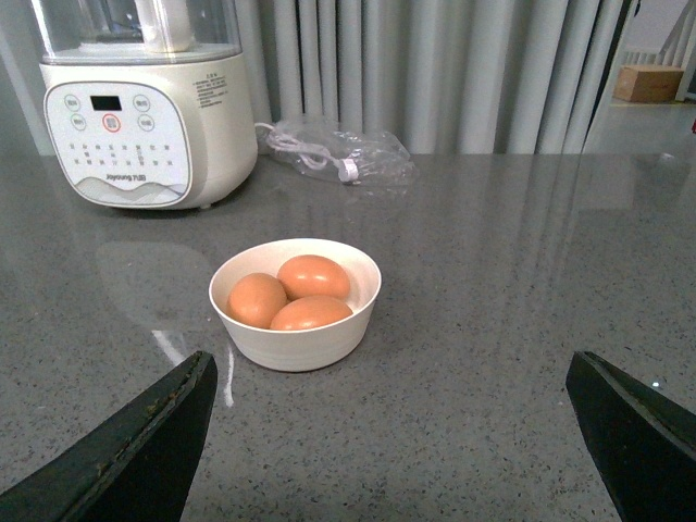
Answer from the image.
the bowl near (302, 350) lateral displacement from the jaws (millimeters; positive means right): -37
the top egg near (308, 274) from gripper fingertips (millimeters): 218
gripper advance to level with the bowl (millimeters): 128
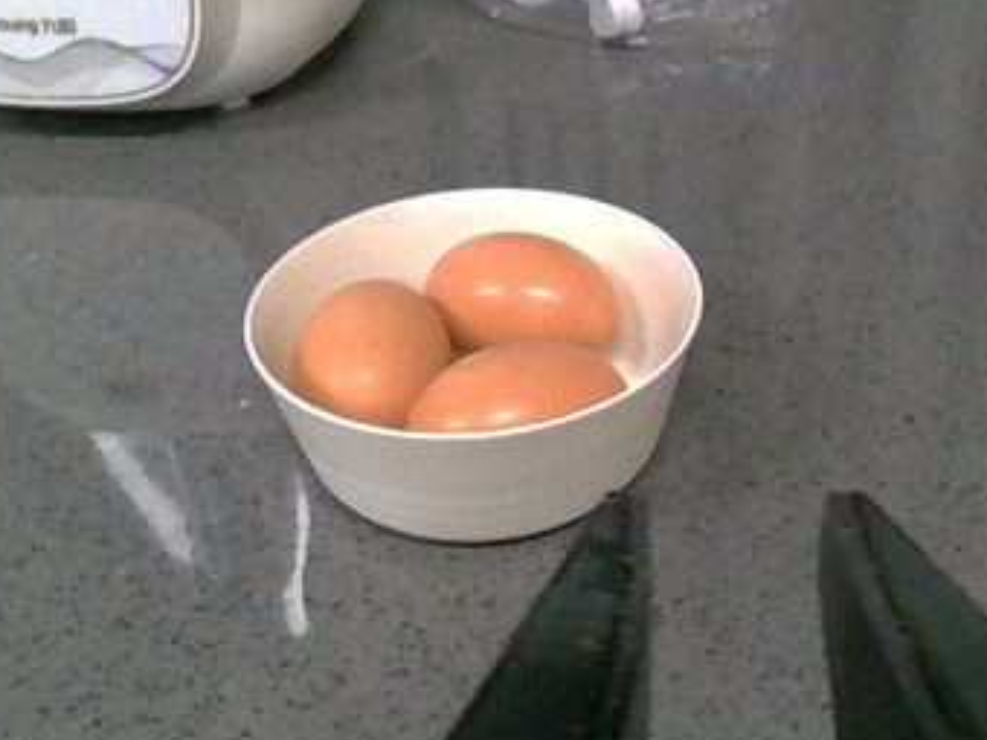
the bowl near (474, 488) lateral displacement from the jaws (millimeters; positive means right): -41
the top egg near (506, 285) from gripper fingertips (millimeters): 220
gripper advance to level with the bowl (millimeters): 128
